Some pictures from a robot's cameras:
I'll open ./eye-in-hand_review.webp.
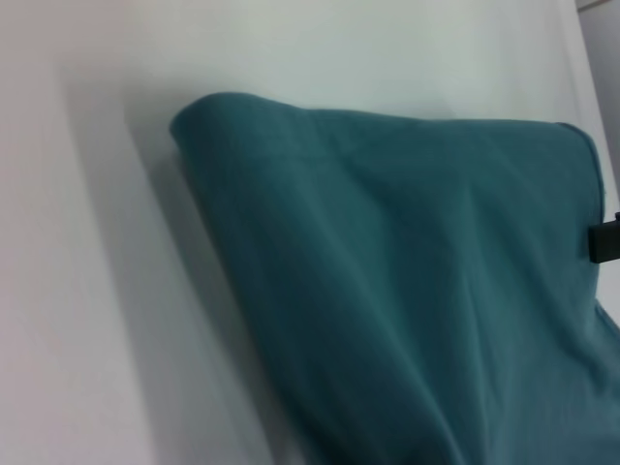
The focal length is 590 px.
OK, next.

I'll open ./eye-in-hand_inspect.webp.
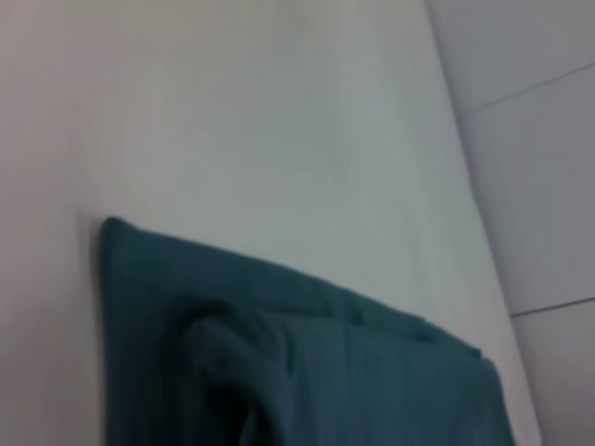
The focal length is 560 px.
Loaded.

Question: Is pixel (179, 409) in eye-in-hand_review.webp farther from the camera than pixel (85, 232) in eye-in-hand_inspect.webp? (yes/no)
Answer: No

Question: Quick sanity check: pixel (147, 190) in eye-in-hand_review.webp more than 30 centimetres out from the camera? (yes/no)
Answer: No

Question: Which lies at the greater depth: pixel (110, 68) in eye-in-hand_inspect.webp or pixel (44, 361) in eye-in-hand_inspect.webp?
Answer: Pixel (110, 68) in eye-in-hand_inspect.webp

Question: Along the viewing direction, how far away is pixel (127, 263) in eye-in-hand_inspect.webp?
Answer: 21.4 centimetres

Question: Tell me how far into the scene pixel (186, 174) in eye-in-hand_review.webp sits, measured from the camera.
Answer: 17.3 centimetres

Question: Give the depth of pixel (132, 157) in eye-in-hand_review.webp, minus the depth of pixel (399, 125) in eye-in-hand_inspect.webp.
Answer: -50.2 centimetres

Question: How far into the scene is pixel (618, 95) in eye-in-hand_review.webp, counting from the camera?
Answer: 65.5 centimetres

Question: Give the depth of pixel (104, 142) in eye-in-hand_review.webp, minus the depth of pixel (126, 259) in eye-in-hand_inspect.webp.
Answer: -6.1 centimetres

